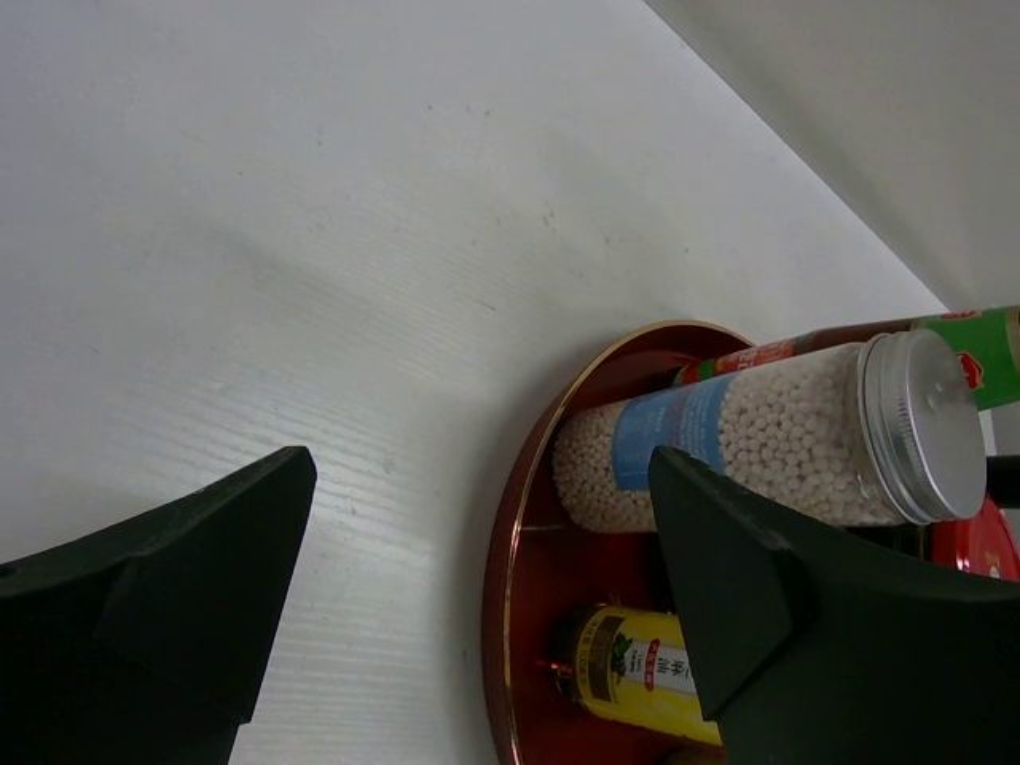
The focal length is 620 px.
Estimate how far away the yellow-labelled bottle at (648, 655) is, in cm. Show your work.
Physical span ≈ 4.2 cm
Edges: (631, 724), (659, 613)
Apparent span = √((659 - 631)² + (724 - 613)²) = 114 px
Depth = focal length · physical span / apparent span = 620 · 4.2 / 114 = 22.8 cm
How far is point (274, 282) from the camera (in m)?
0.224
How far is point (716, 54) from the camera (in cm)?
46.7
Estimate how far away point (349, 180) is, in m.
0.251
